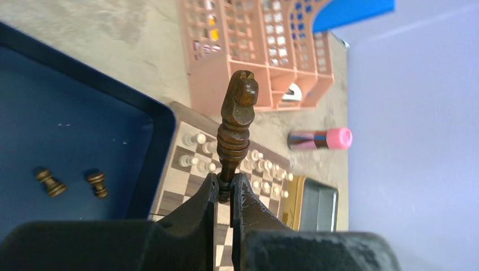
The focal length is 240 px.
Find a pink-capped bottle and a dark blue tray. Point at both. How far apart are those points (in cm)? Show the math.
Pink-capped bottle: at (335, 138), depth ≈ 46.8 cm
Dark blue tray: at (82, 125), depth ≈ 25.9 cm
Offset across the image ≈ 35.1 cm
Depth offset = 46.8 − 25.9 = 20.9 cm
Straight-line distance = √(offset across the image² + depth offset²) = √(35.1² + 20.9²) = 40.9 cm
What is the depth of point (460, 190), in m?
0.64
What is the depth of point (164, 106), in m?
0.27
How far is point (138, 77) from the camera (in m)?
0.31
